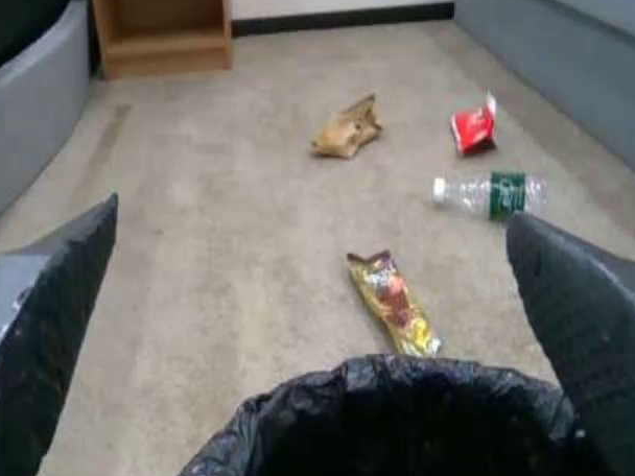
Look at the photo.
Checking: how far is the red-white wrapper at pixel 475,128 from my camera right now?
109.0 cm
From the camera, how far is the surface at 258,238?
87.7 cm
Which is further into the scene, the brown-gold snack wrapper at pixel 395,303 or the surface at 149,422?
the brown-gold snack wrapper at pixel 395,303
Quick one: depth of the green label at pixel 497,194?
87.5 cm
